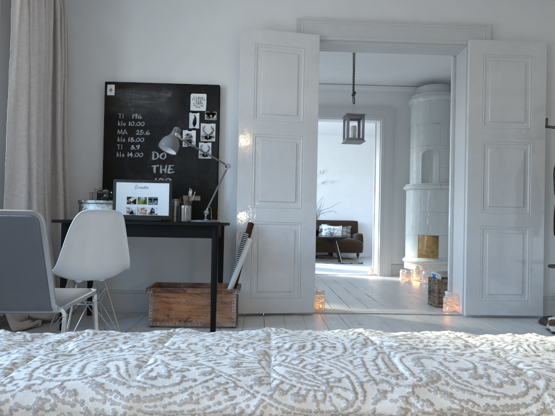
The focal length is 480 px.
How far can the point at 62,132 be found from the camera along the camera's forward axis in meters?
3.83

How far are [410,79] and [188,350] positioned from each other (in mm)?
6813

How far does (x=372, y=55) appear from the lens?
582 cm

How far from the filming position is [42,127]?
3.46m

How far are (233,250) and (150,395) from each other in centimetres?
358

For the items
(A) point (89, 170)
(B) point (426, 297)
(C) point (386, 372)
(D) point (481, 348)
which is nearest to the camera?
(C) point (386, 372)

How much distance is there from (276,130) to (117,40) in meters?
1.54

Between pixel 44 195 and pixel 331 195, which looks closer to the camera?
pixel 44 195

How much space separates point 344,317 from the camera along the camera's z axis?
394 centimetres

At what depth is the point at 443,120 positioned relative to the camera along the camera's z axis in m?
6.62

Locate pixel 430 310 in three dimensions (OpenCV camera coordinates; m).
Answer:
(1.37, 0.84, 4.30)

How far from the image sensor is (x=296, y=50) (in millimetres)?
3997

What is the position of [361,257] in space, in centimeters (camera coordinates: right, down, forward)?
(193, 93, 1105)

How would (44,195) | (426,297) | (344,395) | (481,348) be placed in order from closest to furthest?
(344,395)
(481,348)
(44,195)
(426,297)

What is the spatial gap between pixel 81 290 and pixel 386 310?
2.84m

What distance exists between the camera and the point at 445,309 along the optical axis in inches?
166

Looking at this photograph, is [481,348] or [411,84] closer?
[481,348]

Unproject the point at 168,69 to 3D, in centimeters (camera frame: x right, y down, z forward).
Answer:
(-92, -125, 406)

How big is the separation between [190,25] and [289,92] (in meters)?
1.02

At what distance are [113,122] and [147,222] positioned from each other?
119 centimetres

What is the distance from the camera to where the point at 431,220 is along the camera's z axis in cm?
656

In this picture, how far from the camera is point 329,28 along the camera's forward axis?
13.4 ft

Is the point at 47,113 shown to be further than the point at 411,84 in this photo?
No
